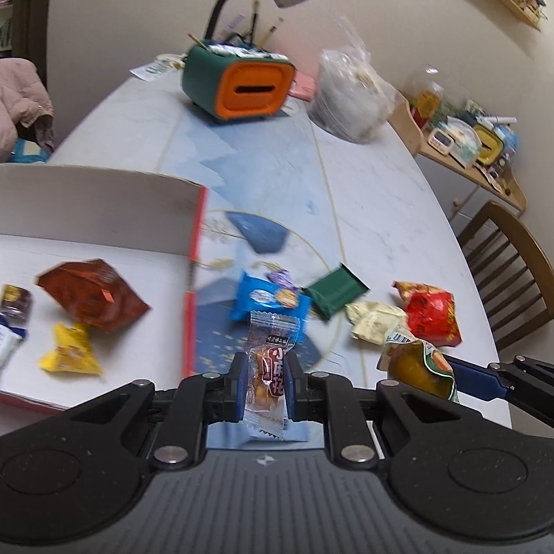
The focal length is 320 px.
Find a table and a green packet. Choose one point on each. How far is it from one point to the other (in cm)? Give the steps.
Table: pixel (379, 214), depth ≈ 54.3 cm
Green packet: pixel (334, 289), depth ≈ 39.4 cm
Gap in the image plane ≈ 18.0 cm
Depth gap = 54.3 − 39.4 = 14.9 cm
Distance = √(gap in the image plane² + depth gap²) = √(18.0² + 14.9²) = 23.4 cm
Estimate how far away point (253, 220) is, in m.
0.437
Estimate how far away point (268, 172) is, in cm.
51.4
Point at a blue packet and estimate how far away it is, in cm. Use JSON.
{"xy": [269, 299], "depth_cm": 32.8}
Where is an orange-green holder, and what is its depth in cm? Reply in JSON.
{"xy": [241, 90], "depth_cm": 51.9}
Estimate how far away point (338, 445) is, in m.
0.063
